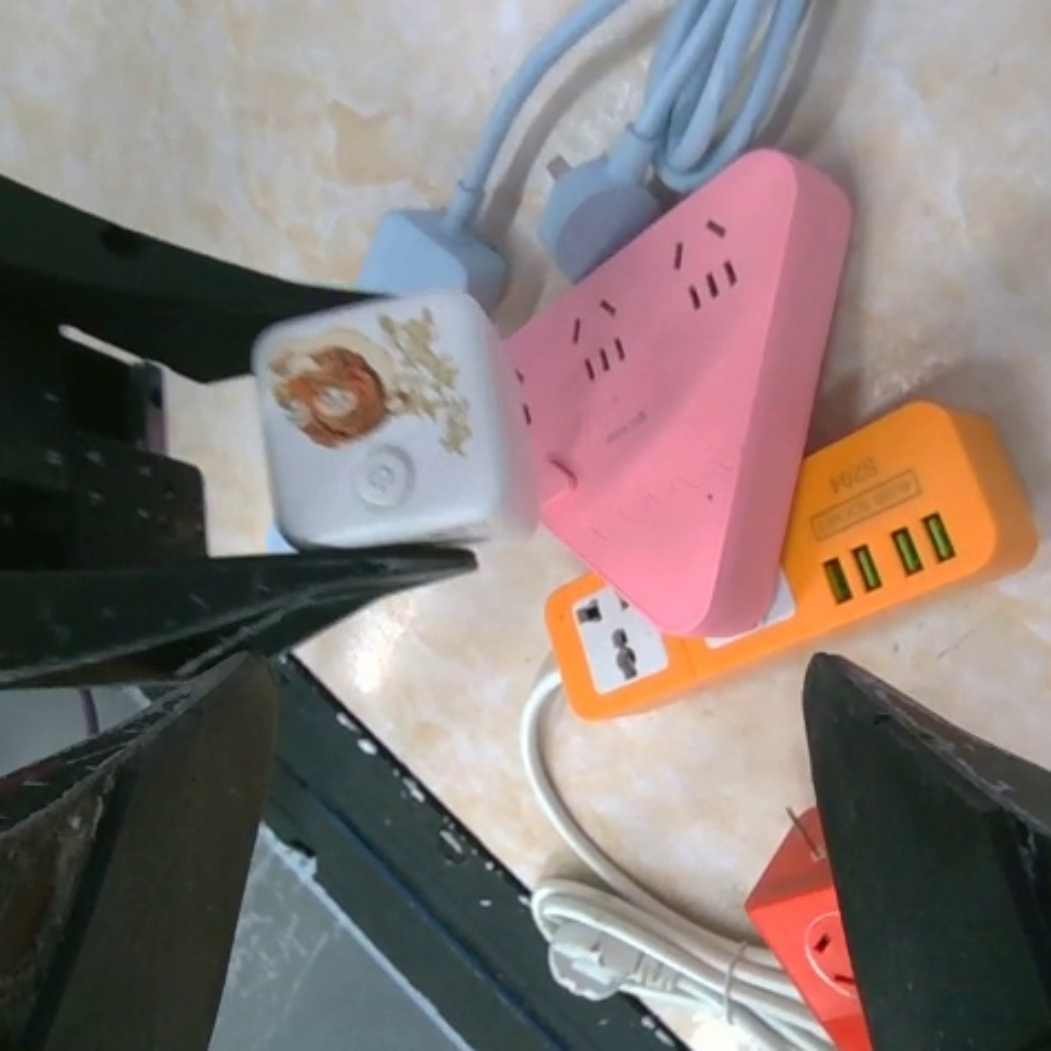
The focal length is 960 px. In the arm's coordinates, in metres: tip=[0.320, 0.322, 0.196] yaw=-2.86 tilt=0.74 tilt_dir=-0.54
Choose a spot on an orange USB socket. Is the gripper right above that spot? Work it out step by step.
Orange USB socket: pixel (910, 514)
Where the gripper would land: (830, 455)
Gap right in the picture ≈ 0.026 m
Gap up in the picture ≈ -0.011 m
Picture right, in the arm's axes = (cos(yaw), sin(yaw)) = (cos(-2.86), sin(-2.86)) = (-0.961, -0.278)
Picture up, in the arm's axes = (-sin(yaw), cos(yaw)) = (0.278, -0.961)
Move = gap right × picture right + gap up × picture up = 0.026 × (-0.961, -0.278) + (-0.011) × (0.278, -0.961) = (-0.028, 0.003) m
New position = tip + move = (0.320, 0.322) + (-0.028, 0.003) = (0.292, 0.325) m
Length of the move = √((-0.028)² + 0.003²) = 0.028 m
Lined up (within 0.02 m)? 0.028 ≥ 0.02, so no
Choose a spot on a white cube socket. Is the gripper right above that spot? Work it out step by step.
White cube socket: pixel (394, 436)
Where the gripper would land: (830, 455)
Gap right in the picture ≈ -0.072 m
Gap up in the picture ≈ 0.016 m
Picture right, in the arm's axes = (cos(yaw), sin(yaw)) = (cos(-2.86), sin(-2.86)) = (-0.961, -0.278)
Picture up, in the arm's axes = (-sin(yaw), cos(yaw)) = (0.278, -0.961)
Move = gap right × picture right + gap up × picture up = -0.072 × (-0.961, -0.278) + 0.016 × (0.278, -0.961) = (0.074, 0.005) m
New position = tip + move = (0.320, 0.322) + (0.074, 0.005) = (0.394, 0.327) m
Length of the move = √(0.074² + 0.005²) = 0.074 m
Lined up (within 0.02 m)? 0.074 ≥ 0.02, so no
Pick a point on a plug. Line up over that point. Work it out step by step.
Plug: pixel (428, 255)
Where the gripper would land: (830, 455)
Gap right in the picture ≈ -0.144 m
Gap up in the picture ≈ 0.048 m
Picture right, in the arm's axes = (cos(yaw), sin(yaw)) = (cos(-2.86), sin(-2.86)) = (-0.961, -0.278)
Picture up, in the arm's axes = (-sin(yaw), cos(yaw)) = (0.278, -0.961)
Move = gap right × picture right + gap up × picture up = -0.144 × (-0.961, -0.278) + 0.048 × (0.278, -0.961) = (0.152, -0.006) m
New position = tip + move = (0.320, 0.322) + (0.152, -0.006) = (0.472, 0.316) m
Length of the move = √(0.152² + (-0.006)²) = 0.152 m
Lined up already (within 0.02 m)? 0.152 ≥ 0.02, so no
